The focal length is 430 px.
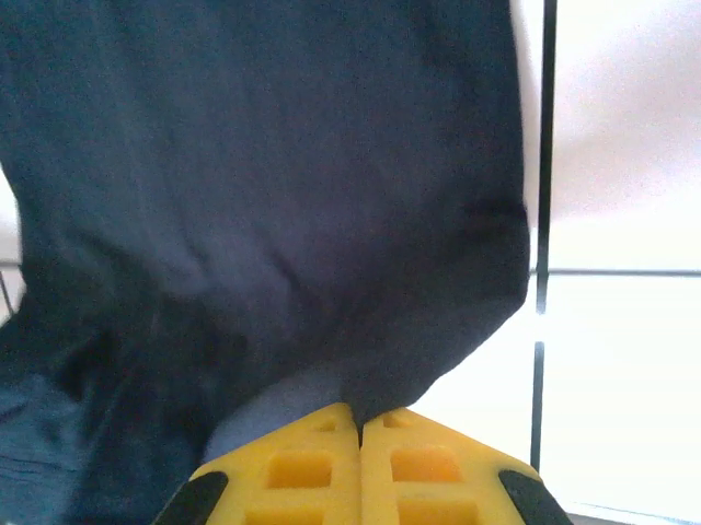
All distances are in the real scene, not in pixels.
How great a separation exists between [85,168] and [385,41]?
15.3 cm

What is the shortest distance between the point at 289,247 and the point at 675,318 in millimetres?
144

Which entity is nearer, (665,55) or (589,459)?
(665,55)

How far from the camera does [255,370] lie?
0.20 meters

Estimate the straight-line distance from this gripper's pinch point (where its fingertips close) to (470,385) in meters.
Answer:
0.10

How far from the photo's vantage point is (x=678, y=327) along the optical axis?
0.483 feet

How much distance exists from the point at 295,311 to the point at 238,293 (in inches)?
1.14

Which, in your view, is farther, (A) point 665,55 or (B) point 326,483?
(A) point 665,55

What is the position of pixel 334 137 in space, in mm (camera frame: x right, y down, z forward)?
(-6, -49, 164)

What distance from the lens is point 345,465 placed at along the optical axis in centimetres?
6.5

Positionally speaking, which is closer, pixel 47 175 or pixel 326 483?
pixel 326 483

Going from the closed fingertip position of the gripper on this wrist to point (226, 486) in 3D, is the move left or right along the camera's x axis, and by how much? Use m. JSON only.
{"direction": "left", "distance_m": 0.019}

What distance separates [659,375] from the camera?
15.3 cm

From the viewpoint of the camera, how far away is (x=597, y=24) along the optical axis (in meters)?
0.13

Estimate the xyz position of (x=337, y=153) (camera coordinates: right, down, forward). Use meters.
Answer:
(-0.005, -0.044, 0.166)

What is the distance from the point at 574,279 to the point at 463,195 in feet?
0.16

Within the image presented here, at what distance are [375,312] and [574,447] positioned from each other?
3.78 inches

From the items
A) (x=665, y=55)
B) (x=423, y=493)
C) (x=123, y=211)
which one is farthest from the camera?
(x=123, y=211)

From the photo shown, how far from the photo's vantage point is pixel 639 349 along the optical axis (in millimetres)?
153

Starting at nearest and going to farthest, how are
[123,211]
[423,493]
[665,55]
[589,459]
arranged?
[423,493], [665,55], [589,459], [123,211]

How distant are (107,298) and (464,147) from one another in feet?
0.63

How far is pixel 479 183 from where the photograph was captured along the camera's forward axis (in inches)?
6.00

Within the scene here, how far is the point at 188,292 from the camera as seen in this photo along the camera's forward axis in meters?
0.21

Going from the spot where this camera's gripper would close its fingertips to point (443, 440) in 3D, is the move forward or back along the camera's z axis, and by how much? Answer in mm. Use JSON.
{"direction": "back", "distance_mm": 22}

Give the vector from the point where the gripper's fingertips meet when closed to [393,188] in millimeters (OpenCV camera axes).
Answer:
(14, -64, 69)

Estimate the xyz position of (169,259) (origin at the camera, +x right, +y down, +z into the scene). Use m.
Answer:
(-0.086, -0.004, 0.205)

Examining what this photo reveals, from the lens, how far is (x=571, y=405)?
167mm
